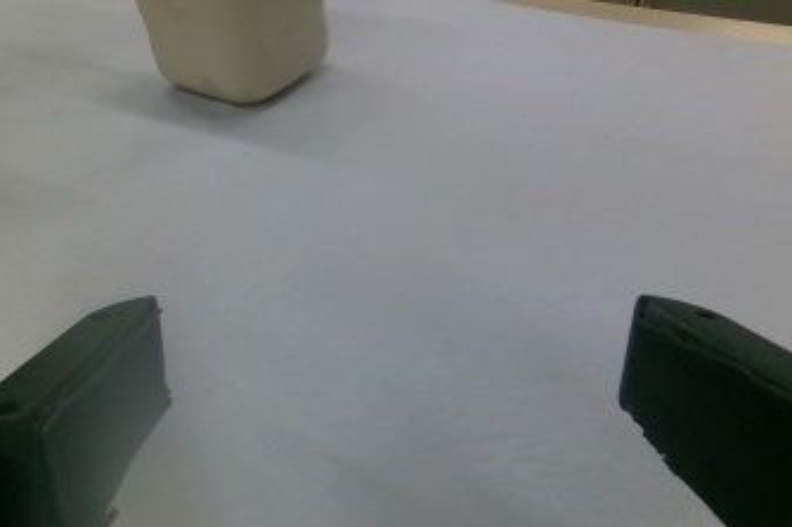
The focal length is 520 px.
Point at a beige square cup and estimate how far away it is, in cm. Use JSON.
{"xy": [237, 48], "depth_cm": 24.9}
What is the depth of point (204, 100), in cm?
28.6
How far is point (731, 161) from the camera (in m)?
0.223
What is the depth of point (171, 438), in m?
0.144
